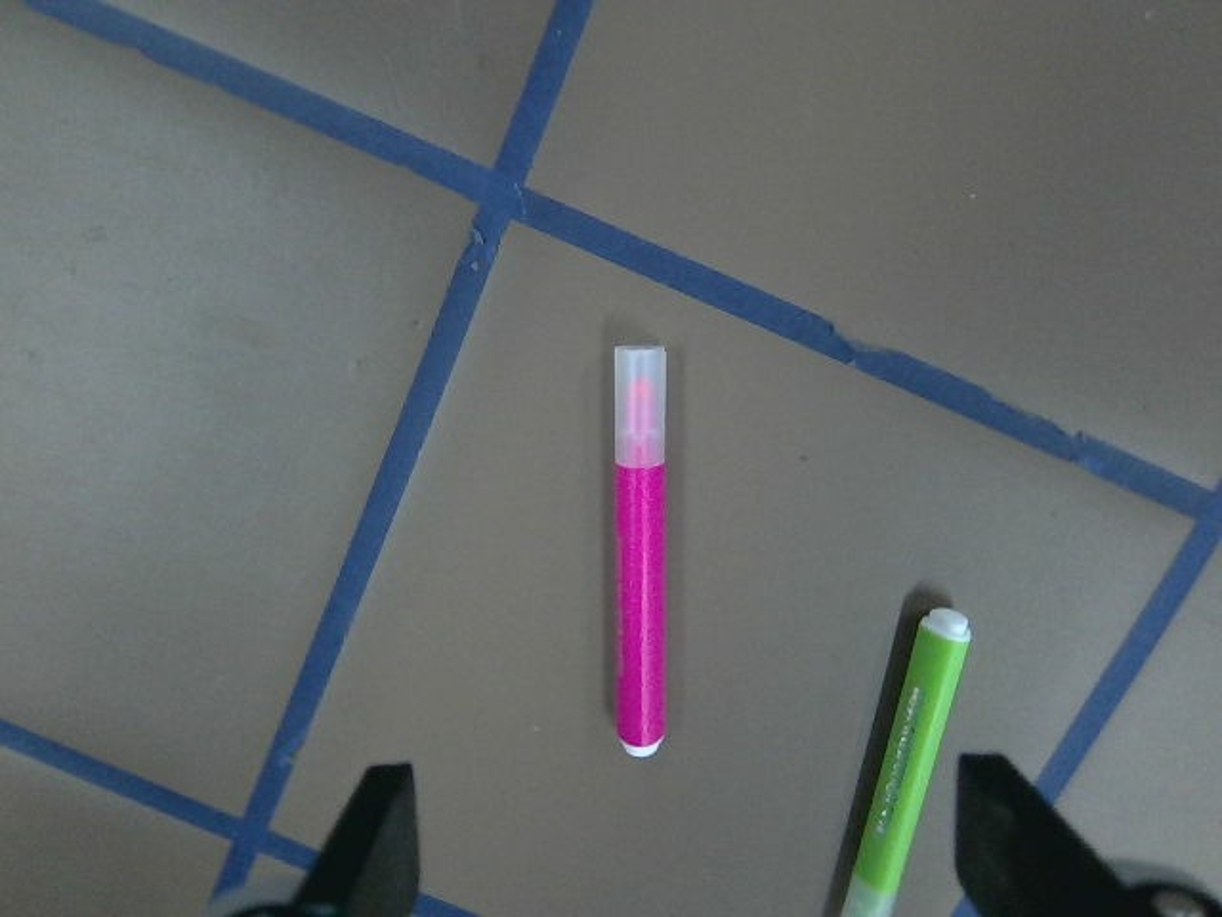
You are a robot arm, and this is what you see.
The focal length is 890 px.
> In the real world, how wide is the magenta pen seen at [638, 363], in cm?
1.5 cm
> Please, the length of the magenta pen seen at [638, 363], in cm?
13.2 cm
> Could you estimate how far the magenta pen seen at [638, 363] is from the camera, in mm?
263 mm
